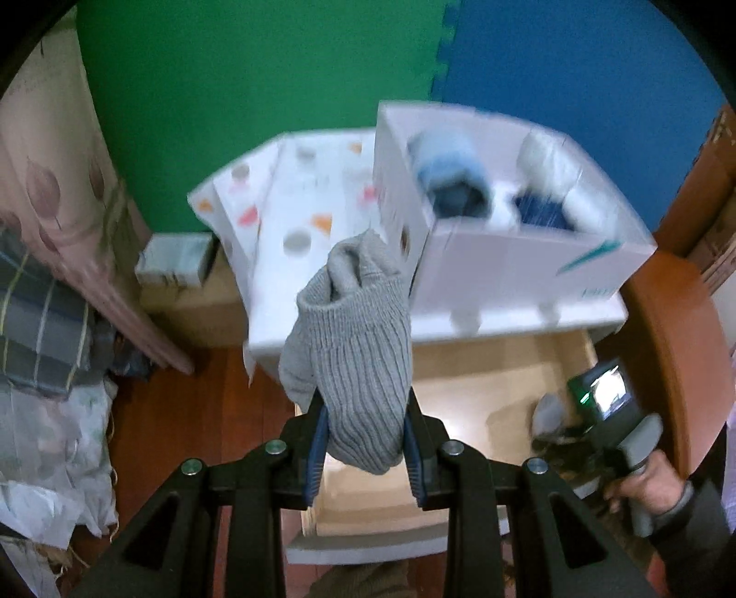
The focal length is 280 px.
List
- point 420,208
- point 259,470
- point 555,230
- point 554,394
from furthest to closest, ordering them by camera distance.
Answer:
point 554,394 > point 555,230 > point 420,208 > point 259,470

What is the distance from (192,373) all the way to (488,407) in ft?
2.355

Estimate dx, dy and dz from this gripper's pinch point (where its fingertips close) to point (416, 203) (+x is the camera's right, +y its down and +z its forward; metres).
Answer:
(0.037, -0.112, 0.051)

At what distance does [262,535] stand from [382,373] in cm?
6.4

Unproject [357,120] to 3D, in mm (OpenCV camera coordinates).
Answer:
(-10, -354, 427)

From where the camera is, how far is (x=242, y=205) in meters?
0.391

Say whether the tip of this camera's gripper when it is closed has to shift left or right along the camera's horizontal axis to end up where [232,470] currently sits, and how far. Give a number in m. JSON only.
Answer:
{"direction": "left", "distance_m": 0.038}

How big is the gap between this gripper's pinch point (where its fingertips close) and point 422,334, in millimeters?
128

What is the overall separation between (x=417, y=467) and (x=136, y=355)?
810 millimetres

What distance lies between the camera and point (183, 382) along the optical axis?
654 millimetres

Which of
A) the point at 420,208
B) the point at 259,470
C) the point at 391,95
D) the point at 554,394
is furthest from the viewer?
the point at 391,95

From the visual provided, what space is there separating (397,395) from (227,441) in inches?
26.46

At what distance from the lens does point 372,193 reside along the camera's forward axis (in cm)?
33.5

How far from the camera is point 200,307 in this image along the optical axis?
51.9 cm

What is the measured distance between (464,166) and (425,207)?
40 millimetres

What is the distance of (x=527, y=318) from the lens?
25.4cm

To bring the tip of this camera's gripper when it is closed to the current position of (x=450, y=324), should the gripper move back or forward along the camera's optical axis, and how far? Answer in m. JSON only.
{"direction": "forward", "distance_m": 0.119}

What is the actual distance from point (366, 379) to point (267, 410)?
63.0 centimetres

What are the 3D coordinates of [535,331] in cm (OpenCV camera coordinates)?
(17.8, 1.7, 25.4)

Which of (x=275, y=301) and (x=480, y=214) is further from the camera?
(x=275, y=301)

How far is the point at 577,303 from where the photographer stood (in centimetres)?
26.3

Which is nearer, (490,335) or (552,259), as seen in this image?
(552,259)

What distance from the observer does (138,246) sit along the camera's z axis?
1.585 feet

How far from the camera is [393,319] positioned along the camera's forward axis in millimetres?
97

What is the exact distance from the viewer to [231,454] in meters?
0.582

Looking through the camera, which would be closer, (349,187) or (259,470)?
(259,470)

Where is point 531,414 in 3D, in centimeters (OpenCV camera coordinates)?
(24.4, 14.3, 34.1)
